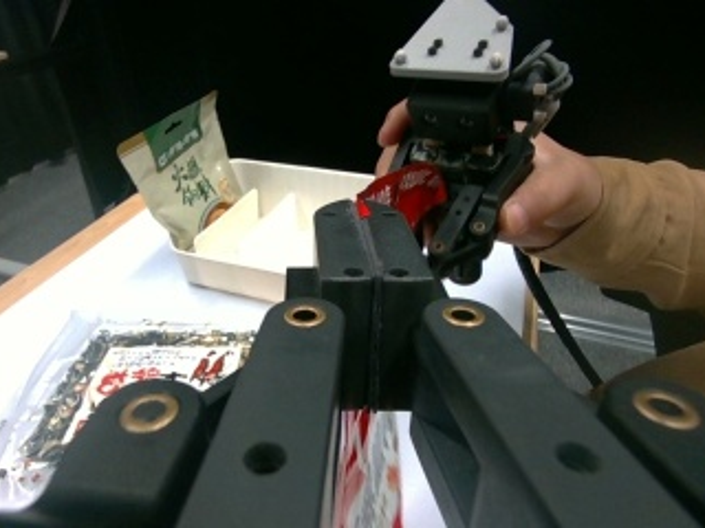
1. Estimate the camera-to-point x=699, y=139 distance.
Around 84.4 cm.
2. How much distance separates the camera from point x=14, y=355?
Around 42.7 cm.
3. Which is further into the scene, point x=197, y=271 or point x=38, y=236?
Point x=38, y=236.
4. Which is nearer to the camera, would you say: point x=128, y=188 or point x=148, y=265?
Point x=148, y=265.
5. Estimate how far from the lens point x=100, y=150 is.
Around 150.1 cm.
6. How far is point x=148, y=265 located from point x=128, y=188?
Around 123.0 cm.
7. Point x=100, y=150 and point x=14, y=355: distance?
Around 127.0 cm.
